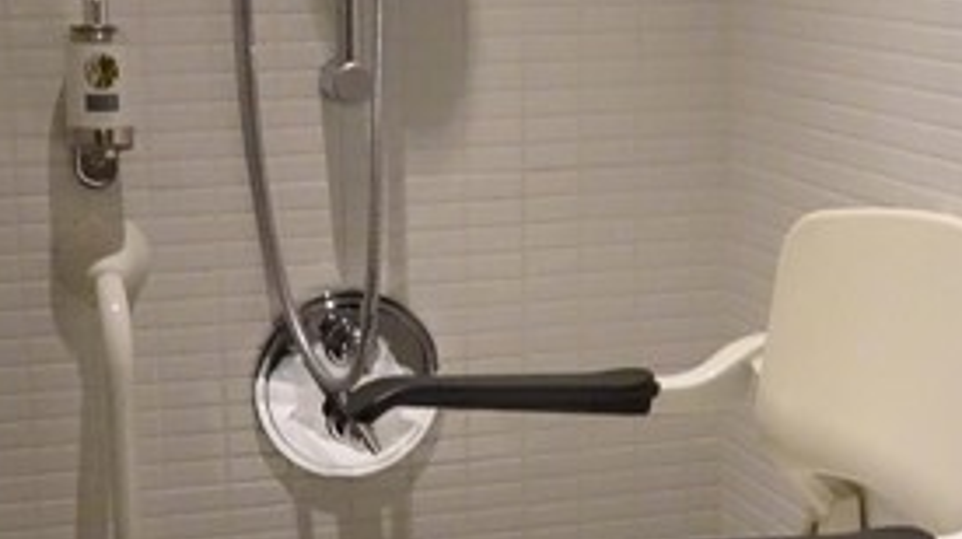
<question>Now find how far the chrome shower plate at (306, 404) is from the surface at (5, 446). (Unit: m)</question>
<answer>About 0.261m.</answer>
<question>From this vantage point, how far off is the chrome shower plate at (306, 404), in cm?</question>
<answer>About 215.3cm.</answer>
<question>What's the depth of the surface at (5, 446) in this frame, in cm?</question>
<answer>About 209.6cm.</answer>
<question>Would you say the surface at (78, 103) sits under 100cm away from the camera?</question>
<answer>No.</answer>
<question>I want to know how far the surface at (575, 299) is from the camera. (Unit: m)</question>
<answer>About 2.225m.</answer>
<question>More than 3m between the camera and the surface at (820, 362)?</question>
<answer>No.</answer>
